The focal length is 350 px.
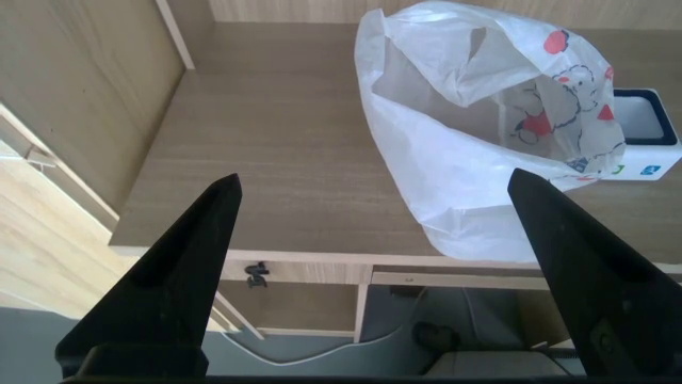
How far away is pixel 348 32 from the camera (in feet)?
2.132

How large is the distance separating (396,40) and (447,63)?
7.7 cm

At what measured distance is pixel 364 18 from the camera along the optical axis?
40.1 centimetres

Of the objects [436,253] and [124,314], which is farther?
[436,253]

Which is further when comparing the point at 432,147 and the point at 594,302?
the point at 432,147

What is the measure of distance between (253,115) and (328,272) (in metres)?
0.259

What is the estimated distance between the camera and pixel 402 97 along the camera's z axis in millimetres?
461

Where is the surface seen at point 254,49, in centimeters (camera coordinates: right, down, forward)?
(-15.4, -26.8, 62.0)

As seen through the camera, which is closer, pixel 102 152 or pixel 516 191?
pixel 516 191

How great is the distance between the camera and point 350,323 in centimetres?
94.1

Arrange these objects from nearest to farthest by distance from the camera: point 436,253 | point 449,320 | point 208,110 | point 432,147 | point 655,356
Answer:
point 655,356 < point 432,147 < point 436,253 < point 208,110 < point 449,320

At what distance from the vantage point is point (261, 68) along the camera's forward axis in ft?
1.939

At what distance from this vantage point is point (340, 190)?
45.7cm

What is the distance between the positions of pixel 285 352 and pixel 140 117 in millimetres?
755

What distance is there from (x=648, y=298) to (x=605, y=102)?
0.396 meters

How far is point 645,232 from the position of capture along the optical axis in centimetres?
43.1

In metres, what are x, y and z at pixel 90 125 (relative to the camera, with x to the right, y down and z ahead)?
(-0.296, -0.090, 0.412)

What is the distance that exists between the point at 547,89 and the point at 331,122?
0.967 ft

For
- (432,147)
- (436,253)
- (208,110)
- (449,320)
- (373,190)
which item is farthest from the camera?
(449,320)

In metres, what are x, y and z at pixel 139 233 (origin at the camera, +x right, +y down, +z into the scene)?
(-0.244, 0.038, 0.425)

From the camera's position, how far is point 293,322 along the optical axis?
940 mm

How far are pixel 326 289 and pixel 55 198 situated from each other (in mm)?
697

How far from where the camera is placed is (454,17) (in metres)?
0.421
